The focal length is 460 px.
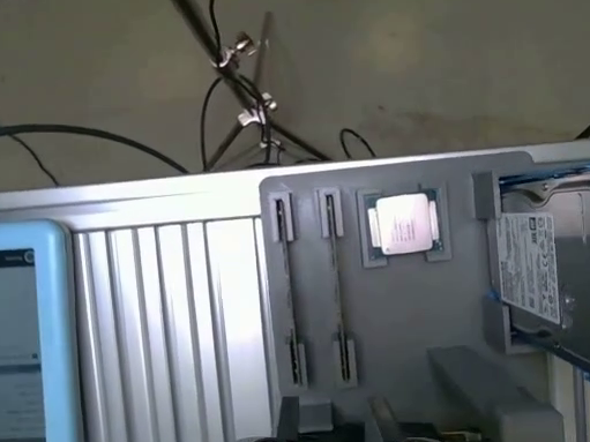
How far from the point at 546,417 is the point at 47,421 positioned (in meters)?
0.326

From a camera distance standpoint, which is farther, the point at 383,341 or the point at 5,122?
the point at 5,122

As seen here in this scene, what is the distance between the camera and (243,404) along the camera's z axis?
0.356m

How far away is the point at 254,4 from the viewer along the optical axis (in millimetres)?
1221

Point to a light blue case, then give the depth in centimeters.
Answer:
(61,356), 32.7 centimeters

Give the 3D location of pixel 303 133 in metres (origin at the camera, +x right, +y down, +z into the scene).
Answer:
(0.021, -0.231, 1.211)

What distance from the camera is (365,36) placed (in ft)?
3.992

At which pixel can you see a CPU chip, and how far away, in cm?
(403, 225), 33.1 cm

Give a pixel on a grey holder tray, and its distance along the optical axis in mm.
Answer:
(410, 315), 345 mm

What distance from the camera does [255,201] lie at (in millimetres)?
356

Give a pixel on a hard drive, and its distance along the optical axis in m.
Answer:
[566,279], 0.237 m

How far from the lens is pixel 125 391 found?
35.9 centimetres

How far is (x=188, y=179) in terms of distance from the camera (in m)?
0.358

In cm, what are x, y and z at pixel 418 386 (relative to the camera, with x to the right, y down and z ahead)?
(9.6, 12.8, 34.5)

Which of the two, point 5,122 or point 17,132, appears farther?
point 5,122

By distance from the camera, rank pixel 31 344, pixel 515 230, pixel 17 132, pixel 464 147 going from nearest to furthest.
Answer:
pixel 515 230 < pixel 31 344 < pixel 17 132 < pixel 464 147

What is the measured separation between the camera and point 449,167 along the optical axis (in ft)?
1.126

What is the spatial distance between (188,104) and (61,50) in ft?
1.259

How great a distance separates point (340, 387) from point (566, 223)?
0.198m

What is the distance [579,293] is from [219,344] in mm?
250

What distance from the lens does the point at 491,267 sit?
335 mm

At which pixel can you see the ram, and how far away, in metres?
[286,287], 0.341 metres
